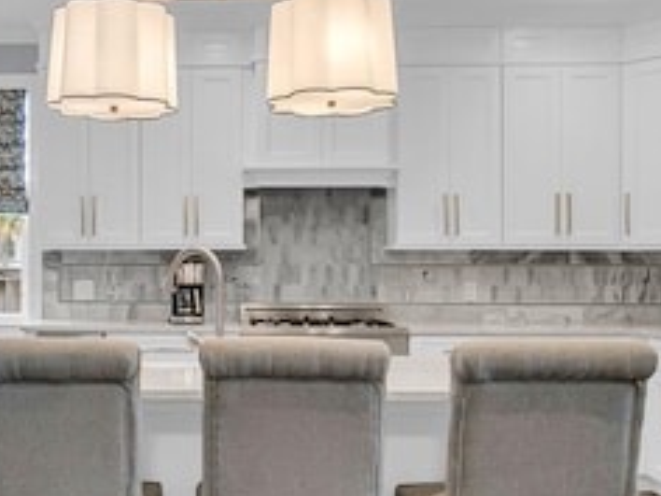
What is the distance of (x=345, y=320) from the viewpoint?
17.5ft

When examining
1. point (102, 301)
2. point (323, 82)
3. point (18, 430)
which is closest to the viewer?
point (18, 430)

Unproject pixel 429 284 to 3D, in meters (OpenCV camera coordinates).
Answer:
(0.56, 0.23, 5.72)

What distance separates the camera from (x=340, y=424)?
6.70 ft

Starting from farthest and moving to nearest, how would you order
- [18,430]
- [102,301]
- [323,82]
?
[102,301] > [323,82] > [18,430]

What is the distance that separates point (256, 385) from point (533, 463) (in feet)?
2.03

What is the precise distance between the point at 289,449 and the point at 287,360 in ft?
0.69

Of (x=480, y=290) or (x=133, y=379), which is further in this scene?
(x=480, y=290)

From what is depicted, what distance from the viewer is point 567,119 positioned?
5.44 metres

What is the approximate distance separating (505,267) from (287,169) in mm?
1463

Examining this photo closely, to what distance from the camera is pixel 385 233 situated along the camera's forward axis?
5.64 metres

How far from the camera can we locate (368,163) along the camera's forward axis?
529 cm

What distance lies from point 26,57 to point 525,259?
10.5ft

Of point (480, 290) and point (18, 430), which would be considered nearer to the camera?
point (18, 430)

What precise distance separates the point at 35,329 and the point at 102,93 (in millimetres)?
3162

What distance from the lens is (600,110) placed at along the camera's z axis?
17.9 feet

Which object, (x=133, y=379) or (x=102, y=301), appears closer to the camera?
(x=133, y=379)

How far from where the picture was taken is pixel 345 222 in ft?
18.6

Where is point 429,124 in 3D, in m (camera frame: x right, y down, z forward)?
(0.52, -0.67, 5.35)

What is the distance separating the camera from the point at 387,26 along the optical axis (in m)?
2.47

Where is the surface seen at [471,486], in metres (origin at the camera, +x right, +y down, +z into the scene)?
(0.30, 0.52, 2.07)

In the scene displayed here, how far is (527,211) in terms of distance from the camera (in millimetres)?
5410

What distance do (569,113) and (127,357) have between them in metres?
4.00
